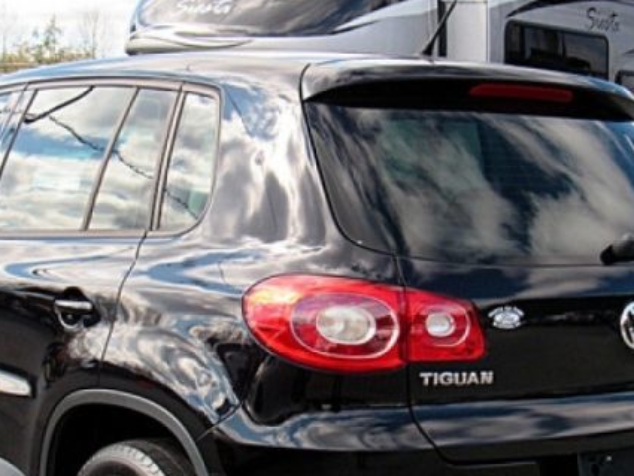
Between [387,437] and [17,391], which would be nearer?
[387,437]

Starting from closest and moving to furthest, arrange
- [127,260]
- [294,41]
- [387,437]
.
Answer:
[387,437] < [127,260] < [294,41]

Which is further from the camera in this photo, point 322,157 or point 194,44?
point 194,44

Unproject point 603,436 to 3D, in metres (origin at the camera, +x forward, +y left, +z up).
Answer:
(3.43, -0.71, -0.49)

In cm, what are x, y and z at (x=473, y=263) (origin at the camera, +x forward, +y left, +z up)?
(341, -39, -6)

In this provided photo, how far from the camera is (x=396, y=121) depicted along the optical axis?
3617 millimetres

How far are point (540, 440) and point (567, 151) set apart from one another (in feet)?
3.02

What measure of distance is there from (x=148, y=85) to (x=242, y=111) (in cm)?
48

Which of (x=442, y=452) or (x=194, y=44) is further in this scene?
(x=194, y=44)

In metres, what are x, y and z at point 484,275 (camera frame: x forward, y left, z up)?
(3.40, -0.41, -0.09)

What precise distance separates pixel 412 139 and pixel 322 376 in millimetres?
732

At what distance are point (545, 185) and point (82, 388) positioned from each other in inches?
53.8

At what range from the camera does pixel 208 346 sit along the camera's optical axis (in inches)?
134

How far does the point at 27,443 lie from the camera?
4.01m

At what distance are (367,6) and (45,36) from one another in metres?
38.5

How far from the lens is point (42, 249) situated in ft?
13.4

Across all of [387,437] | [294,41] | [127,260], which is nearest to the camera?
[387,437]

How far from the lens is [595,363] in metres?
3.51

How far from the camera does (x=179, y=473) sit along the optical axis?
11.3 feet

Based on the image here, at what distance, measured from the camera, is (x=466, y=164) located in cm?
362

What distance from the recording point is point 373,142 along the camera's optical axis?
355cm

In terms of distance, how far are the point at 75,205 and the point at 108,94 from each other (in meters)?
0.36

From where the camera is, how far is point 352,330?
3.25 metres
